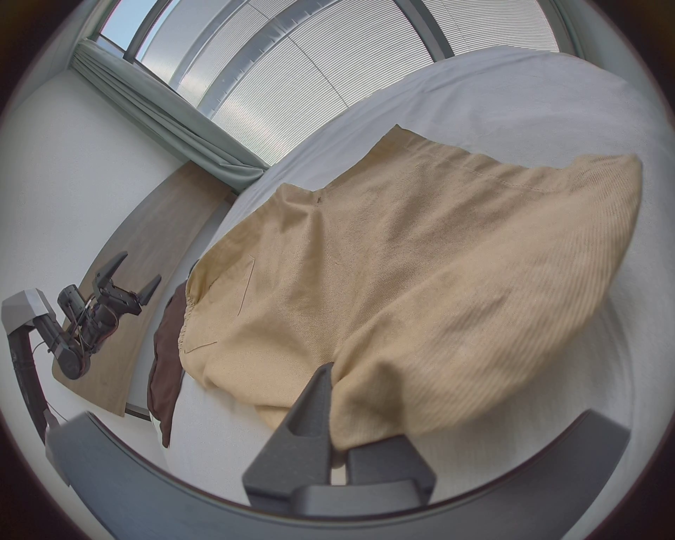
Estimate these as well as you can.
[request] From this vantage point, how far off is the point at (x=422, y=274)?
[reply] 9.0 cm
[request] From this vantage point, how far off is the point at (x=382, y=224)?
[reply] 11.4 cm
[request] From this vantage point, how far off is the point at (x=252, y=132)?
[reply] 92.8 cm
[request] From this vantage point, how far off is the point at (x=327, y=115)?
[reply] 90.1 cm
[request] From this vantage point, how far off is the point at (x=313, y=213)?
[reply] 15.3 cm
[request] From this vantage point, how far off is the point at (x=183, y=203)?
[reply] 86.0 cm
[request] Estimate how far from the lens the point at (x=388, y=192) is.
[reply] 12.7 cm
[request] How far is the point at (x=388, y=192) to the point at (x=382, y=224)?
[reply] 3.2 cm
